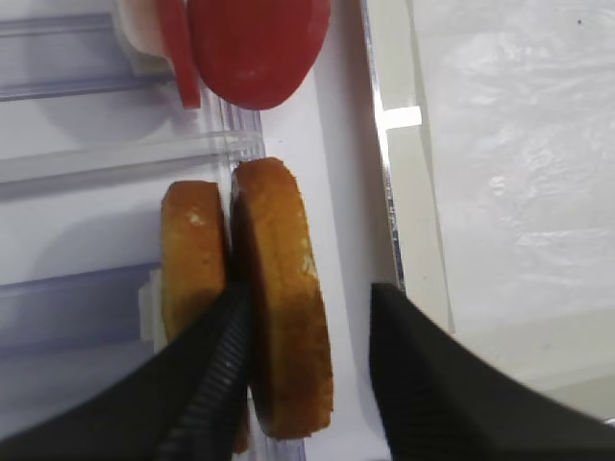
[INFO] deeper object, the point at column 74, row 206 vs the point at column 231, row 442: point at column 74, row 206
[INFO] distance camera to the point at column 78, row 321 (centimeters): 22
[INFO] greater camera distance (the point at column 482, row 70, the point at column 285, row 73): point at column 482, row 70
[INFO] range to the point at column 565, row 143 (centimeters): 26
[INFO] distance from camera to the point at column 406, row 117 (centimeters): 24
